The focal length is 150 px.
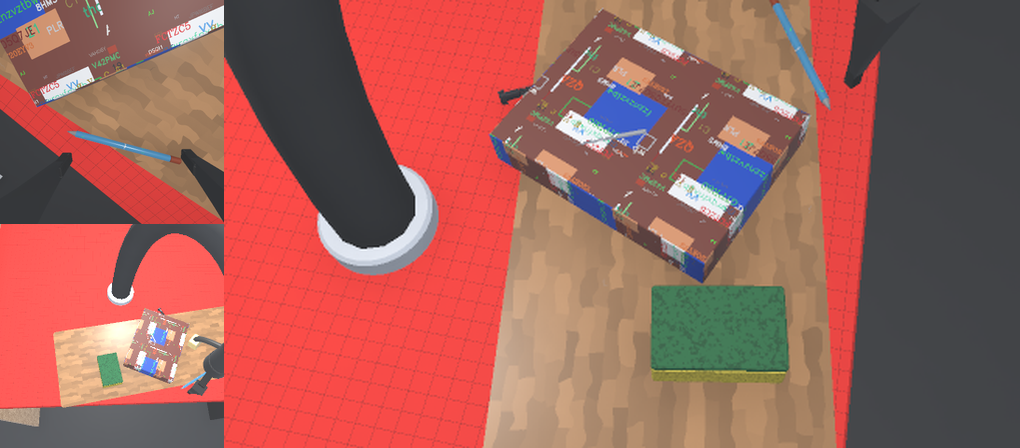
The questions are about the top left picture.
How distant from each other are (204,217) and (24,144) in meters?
1.296

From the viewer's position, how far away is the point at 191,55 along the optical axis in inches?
5.35

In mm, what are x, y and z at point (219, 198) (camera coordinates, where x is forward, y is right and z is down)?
(87, 66, 54)

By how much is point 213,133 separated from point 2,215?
0.606ft

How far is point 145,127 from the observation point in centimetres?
15.8

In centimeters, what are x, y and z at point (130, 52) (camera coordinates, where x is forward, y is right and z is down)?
(10.6, 1.4, -4.3)

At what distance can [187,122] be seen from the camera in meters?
0.152

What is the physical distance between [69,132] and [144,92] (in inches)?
3.58

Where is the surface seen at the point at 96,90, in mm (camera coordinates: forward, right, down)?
(152, -16, -22)

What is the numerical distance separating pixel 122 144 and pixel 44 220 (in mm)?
1664

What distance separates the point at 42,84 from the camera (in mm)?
117

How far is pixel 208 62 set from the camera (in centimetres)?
13.6

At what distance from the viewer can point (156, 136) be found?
15.9cm

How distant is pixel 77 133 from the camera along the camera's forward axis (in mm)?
159

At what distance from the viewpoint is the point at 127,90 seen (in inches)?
5.89

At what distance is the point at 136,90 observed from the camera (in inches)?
5.85
